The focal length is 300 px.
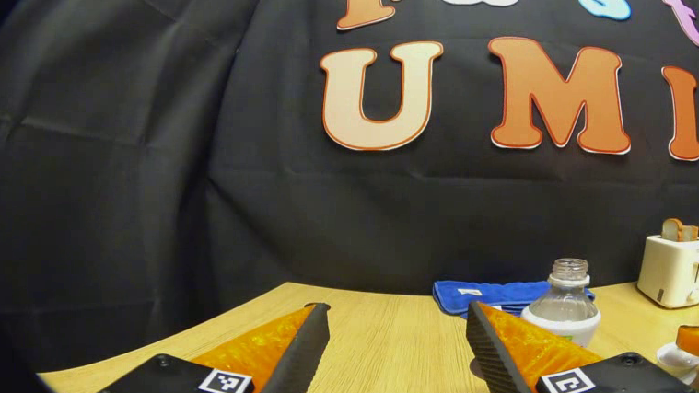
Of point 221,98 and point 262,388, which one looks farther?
point 221,98

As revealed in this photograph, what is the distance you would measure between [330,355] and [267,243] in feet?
1.551

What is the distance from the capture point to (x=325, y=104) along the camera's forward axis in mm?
747

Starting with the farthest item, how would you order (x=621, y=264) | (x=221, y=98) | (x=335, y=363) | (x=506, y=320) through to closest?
(x=221, y=98) > (x=621, y=264) > (x=335, y=363) > (x=506, y=320)

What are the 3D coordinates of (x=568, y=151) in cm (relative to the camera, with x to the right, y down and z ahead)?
(50.2, -11.6, 53.5)

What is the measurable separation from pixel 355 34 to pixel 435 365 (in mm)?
912

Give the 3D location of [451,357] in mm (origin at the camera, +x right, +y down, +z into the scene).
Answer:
(136, 269, 349)

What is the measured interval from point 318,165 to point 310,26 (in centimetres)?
53.3

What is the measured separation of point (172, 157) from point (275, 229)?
1.168 feet

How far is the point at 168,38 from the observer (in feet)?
1.932

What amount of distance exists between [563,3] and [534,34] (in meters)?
0.217

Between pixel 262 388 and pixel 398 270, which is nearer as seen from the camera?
pixel 262 388

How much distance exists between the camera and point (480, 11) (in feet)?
1.990

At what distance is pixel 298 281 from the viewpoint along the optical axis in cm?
78.5

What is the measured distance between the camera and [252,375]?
0.077 m

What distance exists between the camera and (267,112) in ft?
2.629

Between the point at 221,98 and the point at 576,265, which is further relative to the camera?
the point at 221,98

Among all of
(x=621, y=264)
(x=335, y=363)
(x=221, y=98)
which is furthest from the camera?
(x=221, y=98)

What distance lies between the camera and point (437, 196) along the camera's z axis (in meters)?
0.644

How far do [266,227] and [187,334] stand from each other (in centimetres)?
42.2

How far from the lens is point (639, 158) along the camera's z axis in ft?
1.513

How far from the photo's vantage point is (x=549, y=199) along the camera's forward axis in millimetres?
561

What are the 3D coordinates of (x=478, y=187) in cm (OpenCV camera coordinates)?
(28.7, -2.2, 61.2)
